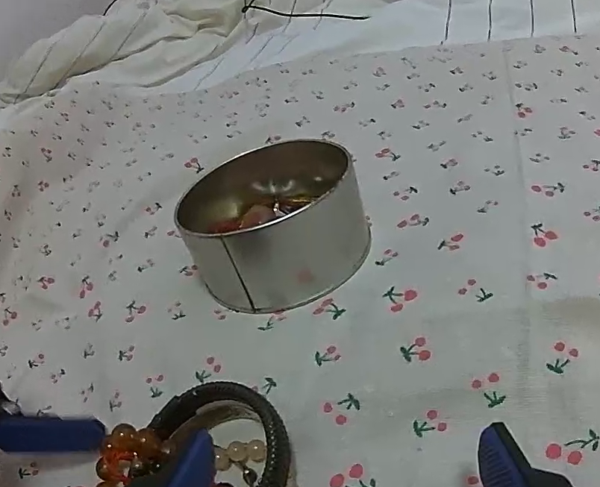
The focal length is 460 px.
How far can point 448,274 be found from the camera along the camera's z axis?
0.201m

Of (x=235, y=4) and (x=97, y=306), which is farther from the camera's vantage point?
(x=235, y=4)

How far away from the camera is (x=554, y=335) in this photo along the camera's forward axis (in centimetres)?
15.6

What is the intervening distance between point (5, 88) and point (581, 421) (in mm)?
914

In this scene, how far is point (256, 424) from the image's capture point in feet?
0.593

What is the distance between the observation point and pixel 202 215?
0.273 metres

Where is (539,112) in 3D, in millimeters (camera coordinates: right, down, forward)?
(173, -104, 300)

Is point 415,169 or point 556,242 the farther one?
point 415,169

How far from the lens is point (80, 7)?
83.0cm

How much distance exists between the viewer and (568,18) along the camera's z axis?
1.512ft

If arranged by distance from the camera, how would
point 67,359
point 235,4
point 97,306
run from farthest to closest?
point 235,4, point 97,306, point 67,359

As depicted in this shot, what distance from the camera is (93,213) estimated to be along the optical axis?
1.271 feet

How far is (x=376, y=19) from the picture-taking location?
0.579 m

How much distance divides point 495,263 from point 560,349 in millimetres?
54

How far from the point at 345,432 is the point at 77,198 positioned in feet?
1.222

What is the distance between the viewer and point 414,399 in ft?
0.533

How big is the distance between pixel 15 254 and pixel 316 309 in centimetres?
37.4

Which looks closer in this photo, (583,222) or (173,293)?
(583,222)

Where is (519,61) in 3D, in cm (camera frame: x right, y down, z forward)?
(19.0, -17.3, 36.0)

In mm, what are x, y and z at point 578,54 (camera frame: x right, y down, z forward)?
(251, -190, 348)

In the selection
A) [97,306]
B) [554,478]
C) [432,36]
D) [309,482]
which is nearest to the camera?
[554,478]

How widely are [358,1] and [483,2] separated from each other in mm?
242

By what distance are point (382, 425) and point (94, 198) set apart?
0.350 metres
